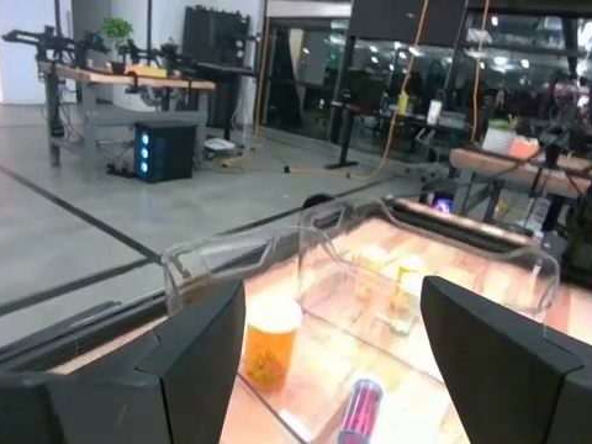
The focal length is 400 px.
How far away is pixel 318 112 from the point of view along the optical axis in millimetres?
4999

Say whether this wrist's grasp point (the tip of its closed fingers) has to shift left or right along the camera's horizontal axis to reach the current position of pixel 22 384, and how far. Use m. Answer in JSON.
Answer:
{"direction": "left", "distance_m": 0.034}

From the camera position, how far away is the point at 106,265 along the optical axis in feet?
6.21

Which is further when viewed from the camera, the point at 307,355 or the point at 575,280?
the point at 575,280

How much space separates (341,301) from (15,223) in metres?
2.33

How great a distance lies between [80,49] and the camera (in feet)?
9.50

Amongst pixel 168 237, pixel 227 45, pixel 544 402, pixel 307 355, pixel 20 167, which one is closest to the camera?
pixel 544 402

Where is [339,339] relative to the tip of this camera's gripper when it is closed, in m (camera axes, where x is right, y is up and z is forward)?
(0.035, -0.101, 0.299)

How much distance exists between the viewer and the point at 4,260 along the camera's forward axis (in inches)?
71.51

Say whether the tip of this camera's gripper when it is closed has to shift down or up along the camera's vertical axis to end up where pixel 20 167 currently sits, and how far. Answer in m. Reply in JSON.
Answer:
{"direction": "up", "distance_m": 0.442}

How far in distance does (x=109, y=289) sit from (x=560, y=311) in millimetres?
1675

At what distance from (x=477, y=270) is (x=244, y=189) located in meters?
2.77

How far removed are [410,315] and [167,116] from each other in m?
3.15

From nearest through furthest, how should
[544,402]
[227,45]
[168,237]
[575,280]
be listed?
1. [544,402]
2. [575,280]
3. [168,237]
4. [227,45]

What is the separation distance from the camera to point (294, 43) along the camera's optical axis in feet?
15.90

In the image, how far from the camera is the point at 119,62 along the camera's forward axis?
3.01 metres

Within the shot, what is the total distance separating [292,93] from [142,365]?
523.6 cm

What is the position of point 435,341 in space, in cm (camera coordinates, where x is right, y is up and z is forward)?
(3.4, -2.9, 9.6)

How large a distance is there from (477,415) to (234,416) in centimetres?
25.5

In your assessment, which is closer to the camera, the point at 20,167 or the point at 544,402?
the point at 544,402

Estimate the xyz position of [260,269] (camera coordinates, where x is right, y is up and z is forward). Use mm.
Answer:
(-44, -60, 503)

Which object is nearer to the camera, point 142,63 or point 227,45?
point 142,63

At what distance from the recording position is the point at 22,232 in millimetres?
2096

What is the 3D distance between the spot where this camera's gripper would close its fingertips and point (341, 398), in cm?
25.4

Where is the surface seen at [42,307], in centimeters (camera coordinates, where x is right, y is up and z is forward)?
(-99.3, -33.6, 154.6)

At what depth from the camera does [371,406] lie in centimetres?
30.3

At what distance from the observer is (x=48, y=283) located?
1699mm
